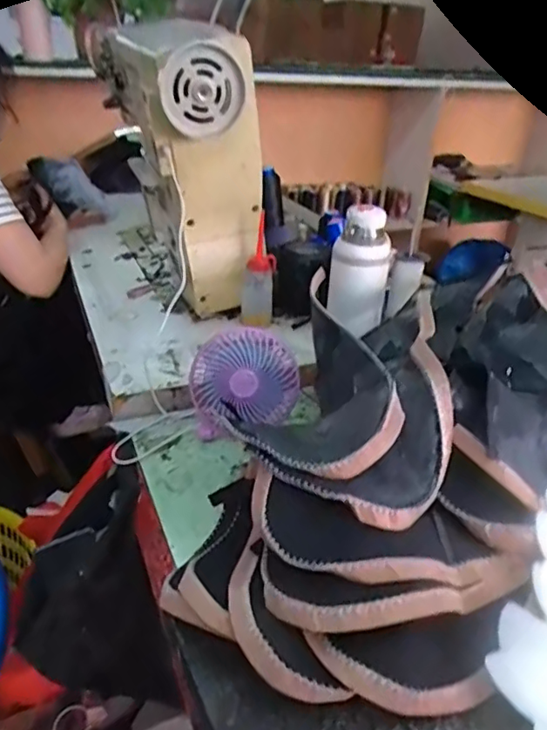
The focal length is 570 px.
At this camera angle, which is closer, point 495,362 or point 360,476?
point 360,476

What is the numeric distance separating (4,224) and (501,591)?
0.992 m

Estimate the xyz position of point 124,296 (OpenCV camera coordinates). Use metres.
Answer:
(-0.264, -0.121, 1.012)

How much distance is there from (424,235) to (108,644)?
208.5 centimetres

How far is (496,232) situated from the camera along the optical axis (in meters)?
2.455

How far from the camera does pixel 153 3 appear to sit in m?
1.829

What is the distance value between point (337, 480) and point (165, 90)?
1.823ft

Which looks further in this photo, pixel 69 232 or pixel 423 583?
pixel 69 232

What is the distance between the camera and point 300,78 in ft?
6.281

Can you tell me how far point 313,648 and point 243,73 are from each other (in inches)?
27.05

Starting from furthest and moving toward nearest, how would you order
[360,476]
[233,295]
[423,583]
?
[233,295]
[360,476]
[423,583]

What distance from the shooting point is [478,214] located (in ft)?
7.781

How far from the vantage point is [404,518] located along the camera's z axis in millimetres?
469

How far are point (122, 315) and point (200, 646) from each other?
631mm

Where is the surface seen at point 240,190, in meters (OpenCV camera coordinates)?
(-0.050, -0.266, 0.871)

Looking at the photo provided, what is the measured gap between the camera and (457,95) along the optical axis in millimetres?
2165

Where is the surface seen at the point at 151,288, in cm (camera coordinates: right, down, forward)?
(-22.5, -14.0, 105.2)

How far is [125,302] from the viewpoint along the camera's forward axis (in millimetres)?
998

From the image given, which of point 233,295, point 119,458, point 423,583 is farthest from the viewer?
point 233,295

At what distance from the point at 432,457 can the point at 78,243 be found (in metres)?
0.984

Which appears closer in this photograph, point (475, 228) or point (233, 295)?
point (233, 295)

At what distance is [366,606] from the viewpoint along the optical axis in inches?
15.90

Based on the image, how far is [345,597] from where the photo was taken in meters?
0.424
